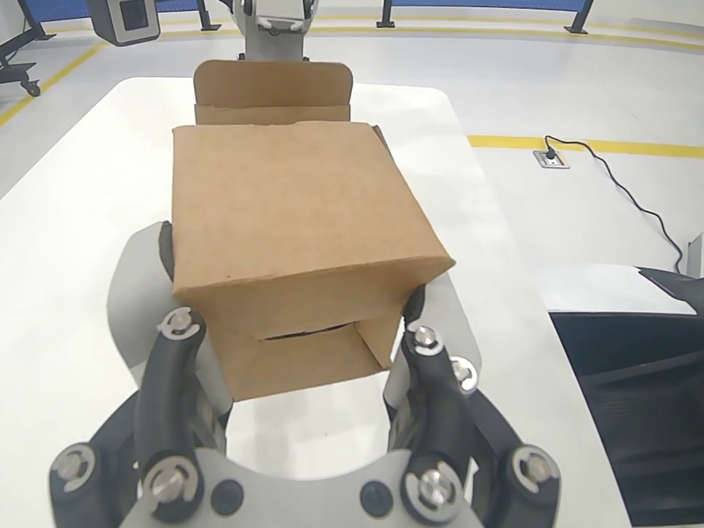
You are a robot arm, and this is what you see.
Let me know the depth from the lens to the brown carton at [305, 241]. ~0.107 metres
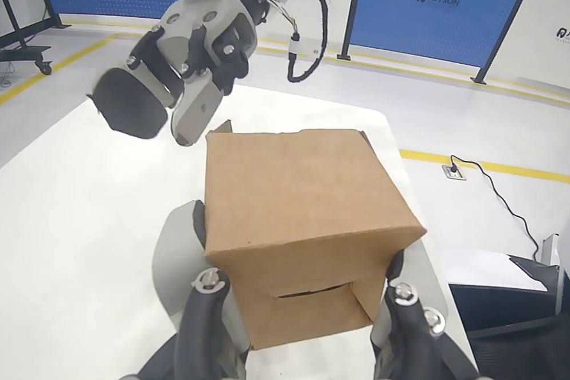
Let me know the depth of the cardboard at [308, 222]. ~0.096 metres
